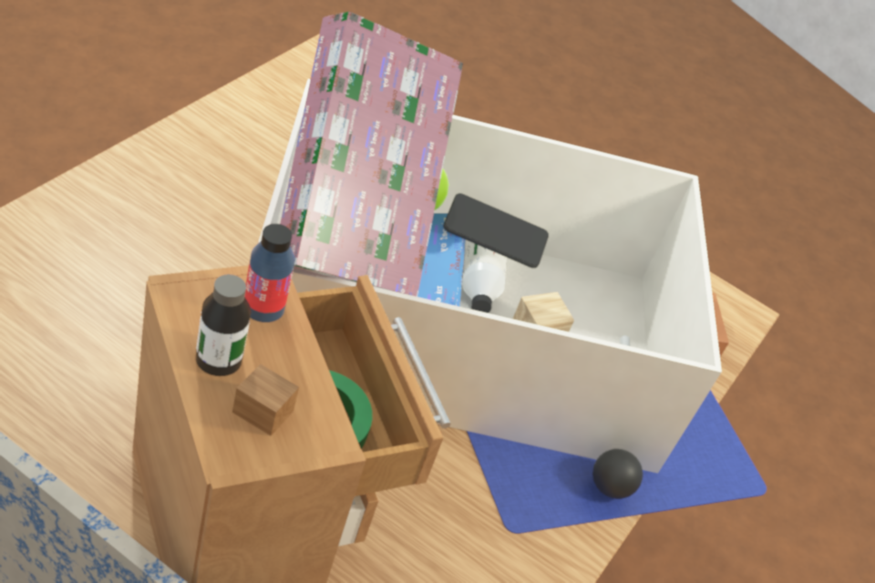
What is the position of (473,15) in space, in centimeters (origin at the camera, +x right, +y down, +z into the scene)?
(11.3, -86.6, 358.7)

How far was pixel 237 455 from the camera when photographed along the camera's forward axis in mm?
1084

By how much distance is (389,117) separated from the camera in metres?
1.425

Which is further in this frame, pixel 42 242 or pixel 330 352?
pixel 42 242

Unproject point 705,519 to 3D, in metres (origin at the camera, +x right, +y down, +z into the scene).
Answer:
(0.559, 0.477, 2.392)

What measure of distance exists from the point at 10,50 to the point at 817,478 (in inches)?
87.72

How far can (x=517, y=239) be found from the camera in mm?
1613

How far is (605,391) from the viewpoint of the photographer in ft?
4.877

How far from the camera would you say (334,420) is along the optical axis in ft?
3.740

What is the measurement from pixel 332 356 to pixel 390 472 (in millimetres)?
189

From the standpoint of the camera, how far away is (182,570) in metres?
1.208

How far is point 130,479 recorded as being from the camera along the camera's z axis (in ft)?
4.569

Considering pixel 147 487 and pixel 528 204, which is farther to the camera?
pixel 528 204

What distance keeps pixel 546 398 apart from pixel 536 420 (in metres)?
0.047

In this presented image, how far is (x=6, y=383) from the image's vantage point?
1448 millimetres

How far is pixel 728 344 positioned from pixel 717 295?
0.111 metres

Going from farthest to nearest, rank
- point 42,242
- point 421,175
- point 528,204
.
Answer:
point 528,204 > point 42,242 > point 421,175
